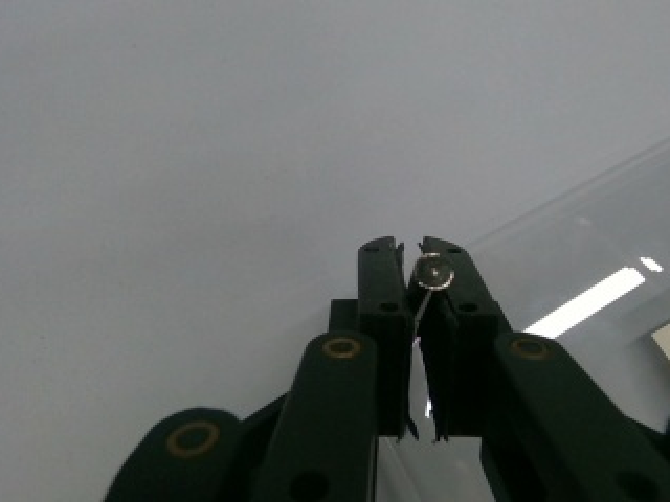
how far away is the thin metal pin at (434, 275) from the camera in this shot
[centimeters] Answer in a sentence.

The thin metal pin at (434, 275) has a depth from the camera of 8.6cm.

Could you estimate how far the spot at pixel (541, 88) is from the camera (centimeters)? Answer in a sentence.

The spot at pixel (541, 88) lies at roughly 15.6cm from the camera.

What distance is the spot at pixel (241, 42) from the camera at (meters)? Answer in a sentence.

The spot at pixel (241, 42) has a depth from the camera of 0.154m.

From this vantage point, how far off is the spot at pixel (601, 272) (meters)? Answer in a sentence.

Seen from the camera, the spot at pixel (601, 272) lies at a depth of 0.134m.

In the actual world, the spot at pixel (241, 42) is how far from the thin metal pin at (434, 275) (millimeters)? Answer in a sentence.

The Euclidean distance from the spot at pixel (241, 42) to the thin metal pin at (434, 275) measures 112mm.

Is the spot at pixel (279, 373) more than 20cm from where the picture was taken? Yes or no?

No

